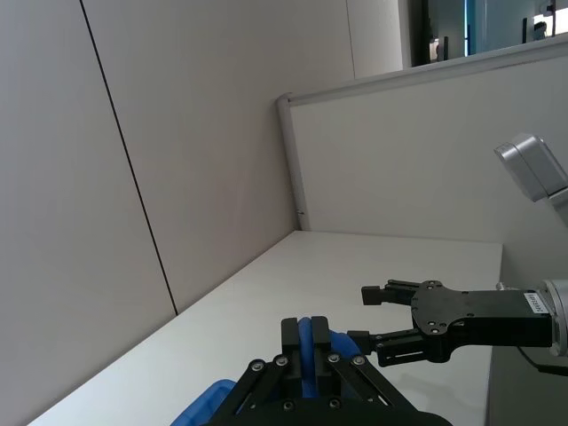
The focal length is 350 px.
[request] Please compute the straight-line distance between the spot at pixel <421, 88> and the spot at pixel <33, 66>.
A: 41 cm
B: 62 cm
[reply] B
[request] Give me the range from the camera to the spot at pixel <33, 66>.
A: 45 cm
B: 89 cm
[reply] A
[request] Along the viewing direction, how far away is the spot at pixel <193, 160>?
A: 41 cm
B: 67 cm
[reply] B
[request] What's the distance from my viewpoint to the spot at pixel <132, 343>?
A: 57 cm
B: 27 cm
[reply] A
[request] What depth would a depth sensor at the camera report for the spot at pixel <315, 98>?
A: 77 cm
B: 51 cm
[reply] A
[request] Which of these two is further from the camera: the spot at pixel <2, 222>, the spot at pixel <156, 279>?
A: the spot at pixel <156, 279>
B: the spot at pixel <2, 222>
[reply] A
[request] Q: distance between the spot at pixel <193, 160> and the spot at pixel <156, 279>?
A: 40 cm
B: 72 cm
C: 13 cm
D: 23 cm
[reply] D
[request] What's the distance to the spot at pixel <421, 88> from the camera position?
A: 125 cm
B: 65 cm
C: 241 cm
[reply] B
